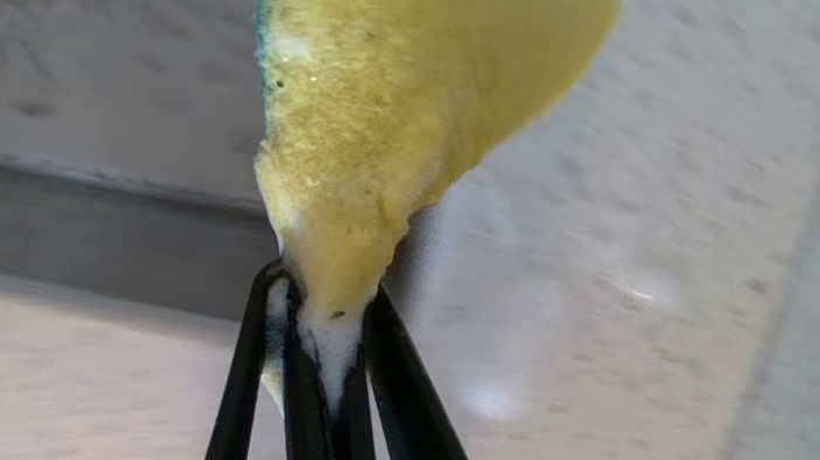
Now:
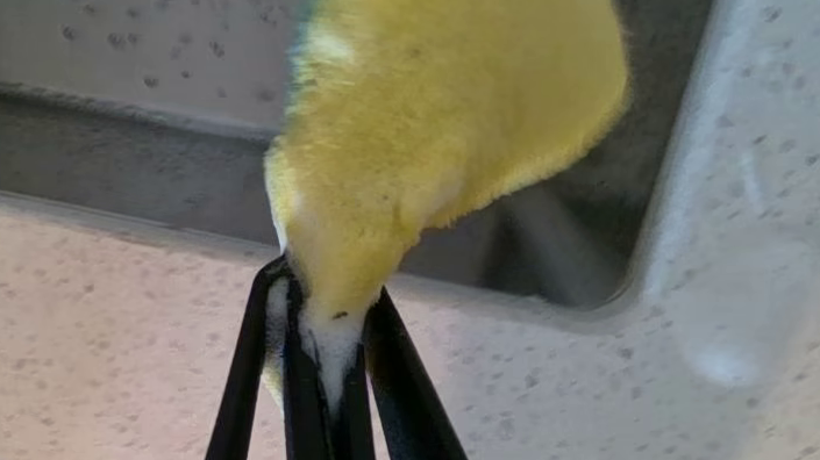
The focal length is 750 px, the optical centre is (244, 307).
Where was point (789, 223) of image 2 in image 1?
[539, 260]
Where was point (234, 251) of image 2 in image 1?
[5, 288]
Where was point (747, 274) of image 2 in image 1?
[505, 310]
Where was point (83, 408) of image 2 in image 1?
out of view
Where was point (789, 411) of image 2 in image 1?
[552, 443]
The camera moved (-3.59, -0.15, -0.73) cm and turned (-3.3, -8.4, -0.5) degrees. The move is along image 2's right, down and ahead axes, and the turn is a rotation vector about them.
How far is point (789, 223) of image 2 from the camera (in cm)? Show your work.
Same point in image 1: (539, 260)
Lens distortion: too large to triangulate
Depth: about 20.2 cm
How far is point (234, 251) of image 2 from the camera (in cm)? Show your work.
Same point in image 1: (5, 288)
Lens distortion: small
Corrected for the turn = (5, 288) rotated by (3.3, 8.4, 0.5) degrees = (121, 244)
Parallax in x = 121 - 234 = -113 px
Pixels from centre = 121 - 244 = -123 px
Depth = (focal length * move right - pixels from centre * move ahead) / parallax = (750 * (-3.59) - (-123) * (-0.73)) / (-113) = (-2692.5 - 89.79) / (-113) = -2782.29 / (-113) = 24.6 cm
